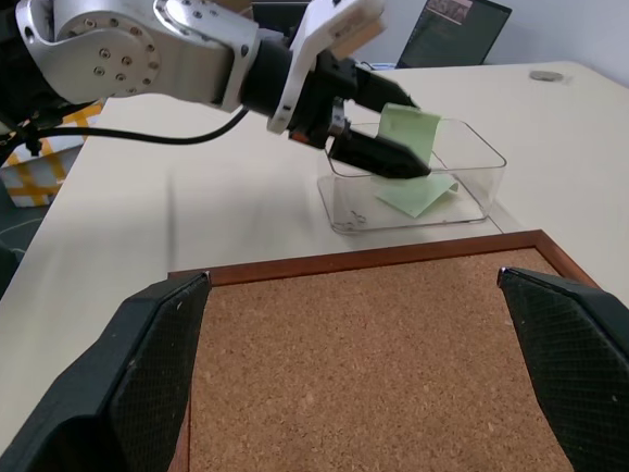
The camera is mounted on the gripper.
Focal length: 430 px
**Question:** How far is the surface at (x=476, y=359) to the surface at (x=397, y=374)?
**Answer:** roughly 4.9 cm

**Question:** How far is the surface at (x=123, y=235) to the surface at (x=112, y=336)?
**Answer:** roughly 31.9 cm

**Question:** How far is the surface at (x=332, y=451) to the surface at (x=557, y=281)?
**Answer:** roughly 15.5 cm

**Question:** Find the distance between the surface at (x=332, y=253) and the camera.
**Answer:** Close to 32.1 cm.

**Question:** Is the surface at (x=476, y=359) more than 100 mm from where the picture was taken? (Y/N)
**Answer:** Y.

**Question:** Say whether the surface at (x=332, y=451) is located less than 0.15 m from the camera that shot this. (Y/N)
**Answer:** N.

